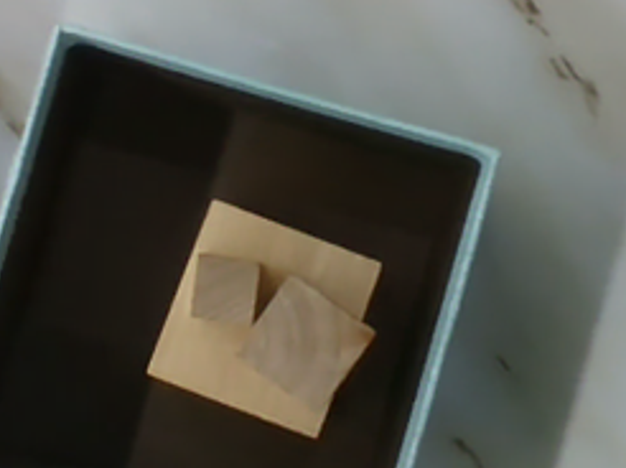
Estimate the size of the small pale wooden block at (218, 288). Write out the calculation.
Real size ≈ 2.0 cm
Edges: (193, 285), (259, 294)
Size in pixels = √((259 - 193)² + (294 - 285)²) = 67 px
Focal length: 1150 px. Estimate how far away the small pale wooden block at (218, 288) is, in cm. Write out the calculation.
Distance = focal length · real size / size in pixels = 1150 · 2.0 / 67 = 34.3 cm
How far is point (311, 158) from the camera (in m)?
0.423
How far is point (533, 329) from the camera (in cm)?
42.3
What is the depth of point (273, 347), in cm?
33.7
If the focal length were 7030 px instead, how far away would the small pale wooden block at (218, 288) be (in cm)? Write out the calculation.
Distance = focal length · real size / size in pixels = 7030 · 2.0 / 67 = 209.9 cm
